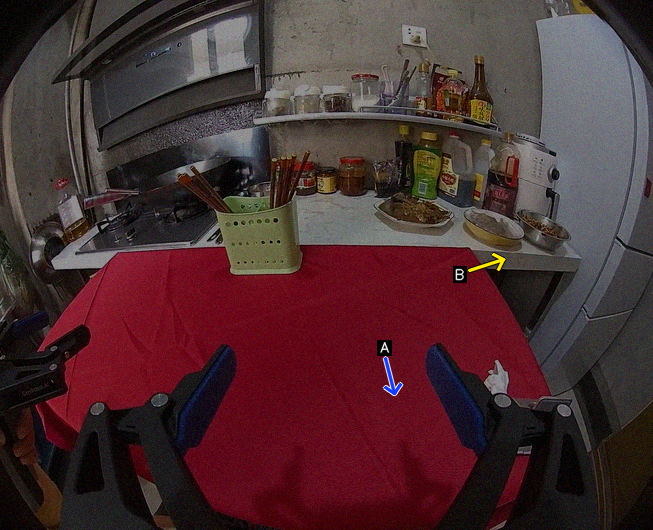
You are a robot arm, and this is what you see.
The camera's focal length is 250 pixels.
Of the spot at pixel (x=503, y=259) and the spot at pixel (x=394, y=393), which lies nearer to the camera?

spot at pixel (x=394, y=393)

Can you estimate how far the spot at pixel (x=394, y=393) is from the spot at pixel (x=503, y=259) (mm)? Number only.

491

